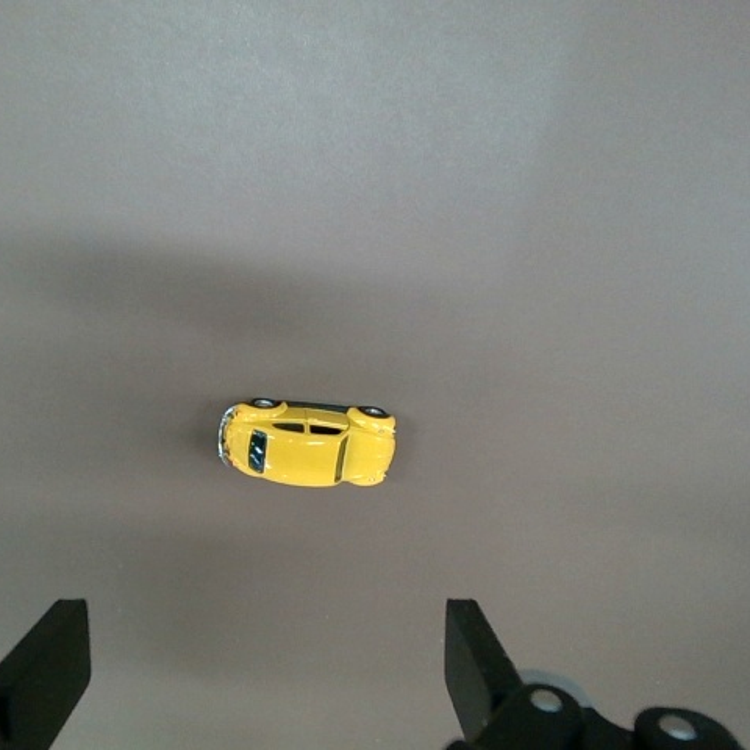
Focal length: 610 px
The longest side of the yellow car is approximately 10.6 centimetres.
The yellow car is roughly 4.9 centimetres across.
